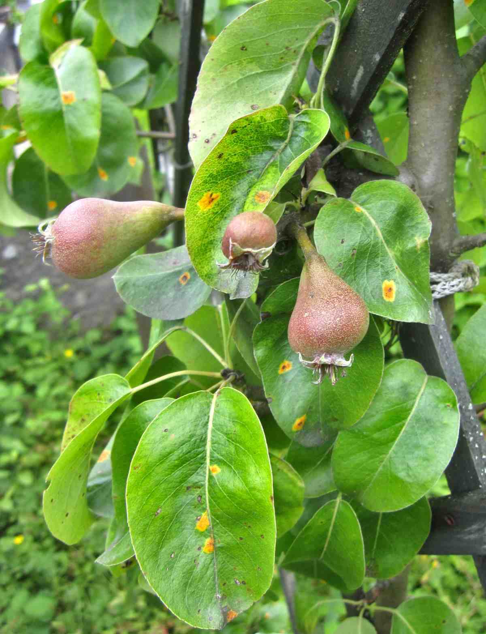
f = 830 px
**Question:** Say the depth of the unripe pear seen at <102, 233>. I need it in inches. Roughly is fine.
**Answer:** About 11 inches

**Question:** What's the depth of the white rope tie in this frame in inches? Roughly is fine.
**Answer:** About 12 inches

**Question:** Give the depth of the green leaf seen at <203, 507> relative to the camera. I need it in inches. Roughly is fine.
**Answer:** About 10 inches

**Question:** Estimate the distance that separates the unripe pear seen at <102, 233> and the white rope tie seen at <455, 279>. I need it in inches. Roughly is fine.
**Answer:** About 5 inches

